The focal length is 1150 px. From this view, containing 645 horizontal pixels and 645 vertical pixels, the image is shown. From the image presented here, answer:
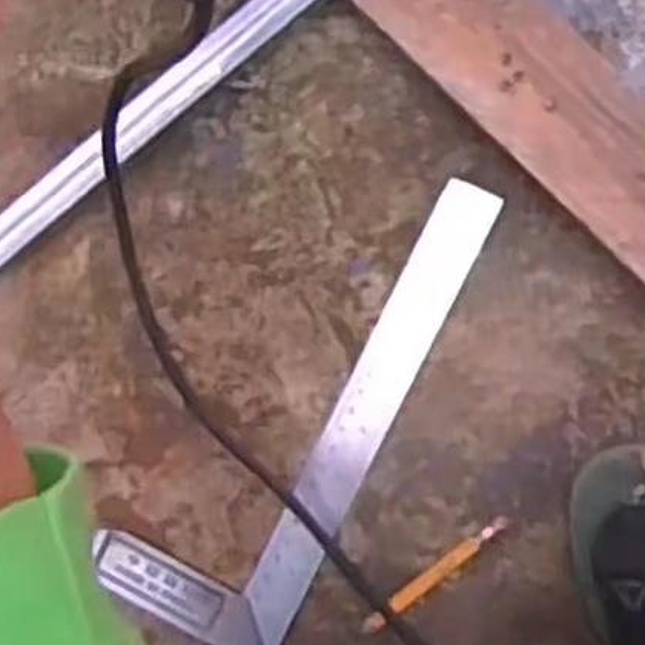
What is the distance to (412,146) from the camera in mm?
558

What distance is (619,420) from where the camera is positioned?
0.55 metres

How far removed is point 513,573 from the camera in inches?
22.00

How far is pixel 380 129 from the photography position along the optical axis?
1.834ft

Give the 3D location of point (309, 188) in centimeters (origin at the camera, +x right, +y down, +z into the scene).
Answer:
(-0.7, -6.6, 55.9)

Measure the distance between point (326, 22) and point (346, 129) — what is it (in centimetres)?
5.3

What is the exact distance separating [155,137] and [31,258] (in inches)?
3.44

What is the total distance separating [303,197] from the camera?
55.9 cm

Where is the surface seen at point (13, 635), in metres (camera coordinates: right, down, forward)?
(-0.065, 0.066, 0.242)

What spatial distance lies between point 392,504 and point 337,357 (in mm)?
75

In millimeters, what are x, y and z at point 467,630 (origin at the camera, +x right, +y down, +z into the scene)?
(67, 144, 558)

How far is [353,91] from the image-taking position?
22.04 inches

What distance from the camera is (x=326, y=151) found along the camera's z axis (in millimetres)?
559

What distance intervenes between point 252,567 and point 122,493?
0.238 ft

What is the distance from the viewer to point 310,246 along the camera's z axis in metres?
0.56

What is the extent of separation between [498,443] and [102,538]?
19.5 centimetres

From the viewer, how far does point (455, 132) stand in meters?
0.56

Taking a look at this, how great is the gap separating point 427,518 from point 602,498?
8.1 centimetres
